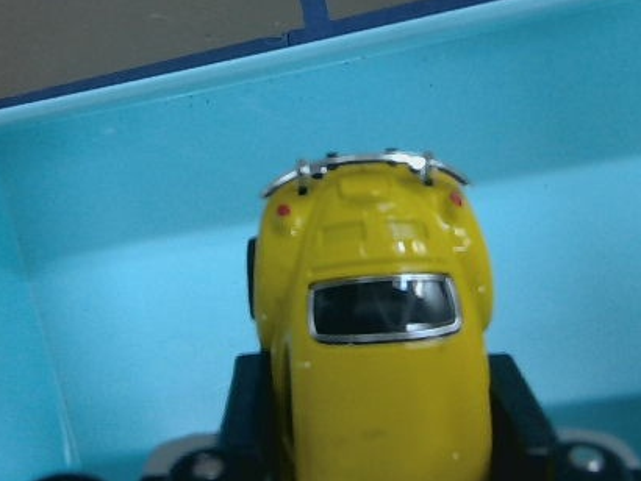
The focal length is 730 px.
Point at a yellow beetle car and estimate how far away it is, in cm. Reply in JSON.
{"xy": [371, 294], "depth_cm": 13.0}
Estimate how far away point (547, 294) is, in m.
0.29
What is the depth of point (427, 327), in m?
0.13
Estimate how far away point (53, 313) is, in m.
0.33
